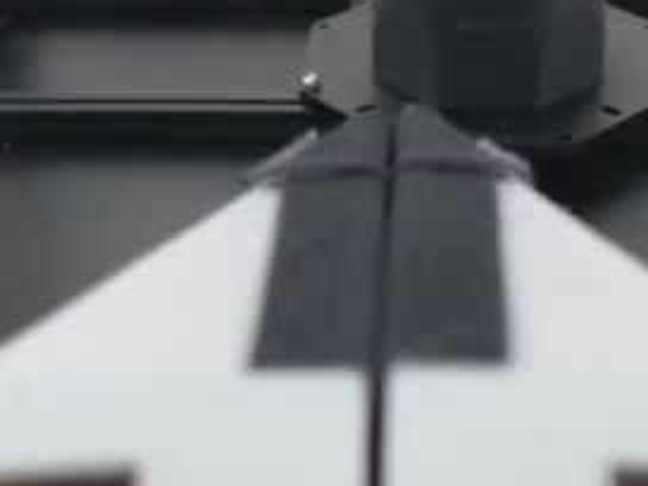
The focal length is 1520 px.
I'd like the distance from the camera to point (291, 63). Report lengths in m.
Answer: 0.920 meters
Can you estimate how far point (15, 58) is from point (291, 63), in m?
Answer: 0.174 meters
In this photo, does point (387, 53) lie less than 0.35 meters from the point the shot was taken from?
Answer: no
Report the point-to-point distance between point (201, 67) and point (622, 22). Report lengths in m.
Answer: 0.254 meters
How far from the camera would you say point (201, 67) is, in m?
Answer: 0.923 meters
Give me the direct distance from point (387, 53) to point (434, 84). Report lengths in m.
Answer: 0.039 meters
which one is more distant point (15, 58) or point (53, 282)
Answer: point (15, 58)
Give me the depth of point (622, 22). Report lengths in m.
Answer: 0.869 meters
